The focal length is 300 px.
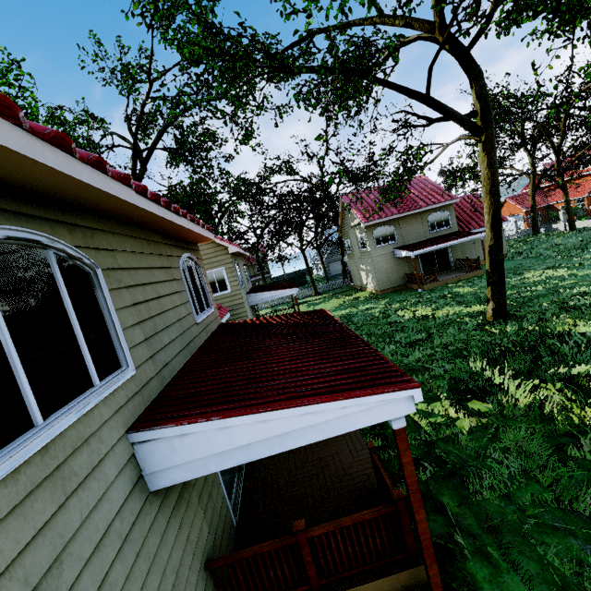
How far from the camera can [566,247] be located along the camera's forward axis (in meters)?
23.7

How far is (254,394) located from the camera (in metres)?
3.67

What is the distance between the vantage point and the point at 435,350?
11773 millimetres

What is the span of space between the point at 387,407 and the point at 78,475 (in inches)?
117

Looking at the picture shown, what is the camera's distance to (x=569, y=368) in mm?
8289

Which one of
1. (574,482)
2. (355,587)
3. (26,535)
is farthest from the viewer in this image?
(574,482)

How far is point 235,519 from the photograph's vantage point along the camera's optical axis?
562 centimetres

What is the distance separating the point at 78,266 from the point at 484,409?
897cm

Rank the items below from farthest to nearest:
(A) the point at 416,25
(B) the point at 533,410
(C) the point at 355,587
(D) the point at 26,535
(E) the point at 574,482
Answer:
(A) the point at 416,25, (B) the point at 533,410, (E) the point at 574,482, (C) the point at 355,587, (D) the point at 26,535

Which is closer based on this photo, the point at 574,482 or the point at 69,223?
the point at 69,223

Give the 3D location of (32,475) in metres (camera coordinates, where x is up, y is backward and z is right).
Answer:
(-1.22, -2.00, -1.78)

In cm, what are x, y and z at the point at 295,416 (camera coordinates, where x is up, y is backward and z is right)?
(-133, -327, 1)

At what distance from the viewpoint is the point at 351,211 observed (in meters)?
27.7

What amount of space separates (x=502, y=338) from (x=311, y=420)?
36.0ft

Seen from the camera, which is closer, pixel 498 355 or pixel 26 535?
pixel 26 535

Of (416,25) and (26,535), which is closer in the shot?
(26,535)

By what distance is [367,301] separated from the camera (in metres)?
24.6

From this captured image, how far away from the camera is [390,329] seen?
50.7 ft

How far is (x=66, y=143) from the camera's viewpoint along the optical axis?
262 centimetres

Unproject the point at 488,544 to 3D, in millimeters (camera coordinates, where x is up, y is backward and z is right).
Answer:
(-3790, -4500, 2932)

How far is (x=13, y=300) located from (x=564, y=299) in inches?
720

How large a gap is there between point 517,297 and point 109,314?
18301mm

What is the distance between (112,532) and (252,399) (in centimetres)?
166
